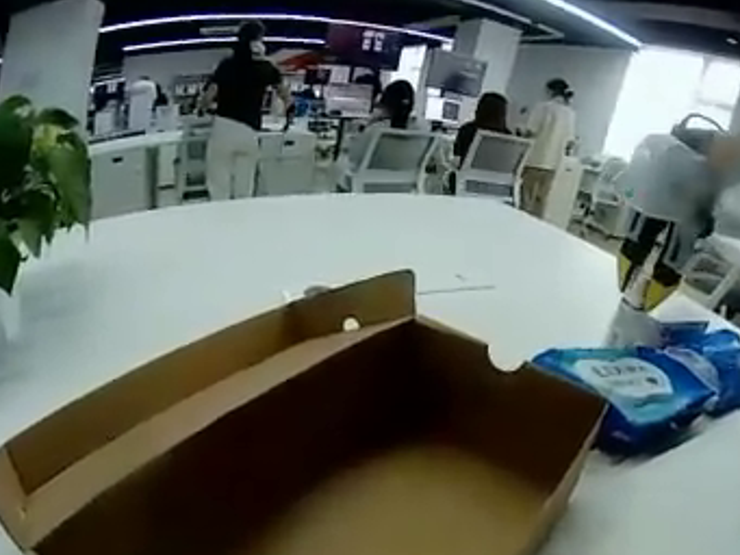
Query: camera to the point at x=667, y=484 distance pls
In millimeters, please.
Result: The depth is 284mm.
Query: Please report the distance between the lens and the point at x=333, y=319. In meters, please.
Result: I'd say 0.411m.
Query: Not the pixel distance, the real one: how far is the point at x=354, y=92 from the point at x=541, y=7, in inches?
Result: Somewhere around 106.4in.
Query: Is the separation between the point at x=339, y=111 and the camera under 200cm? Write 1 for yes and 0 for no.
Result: 0
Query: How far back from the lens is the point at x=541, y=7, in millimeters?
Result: Around 4233mm.
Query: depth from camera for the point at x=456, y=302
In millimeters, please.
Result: That's 588mm.
